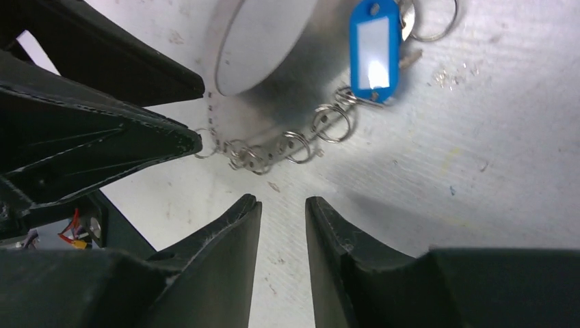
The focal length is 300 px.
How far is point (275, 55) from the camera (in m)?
0.181
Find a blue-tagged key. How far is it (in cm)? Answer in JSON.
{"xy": [375, 18], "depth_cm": 13.0}
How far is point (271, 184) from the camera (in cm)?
20.3
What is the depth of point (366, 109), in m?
0.153
